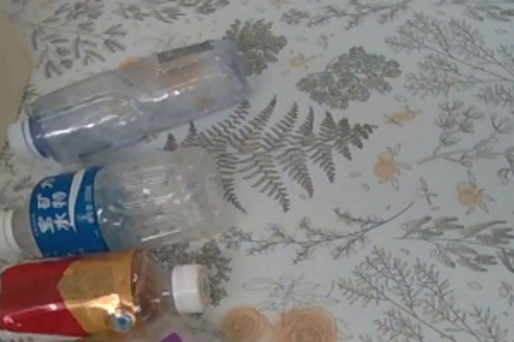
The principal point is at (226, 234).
**Question:** I need the 3D location of the bottle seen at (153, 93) in the camera's coordinate frame (x right, y down, z forward). What is it in cm?
**Answer:** (-5.3, -10.1, 48.7)

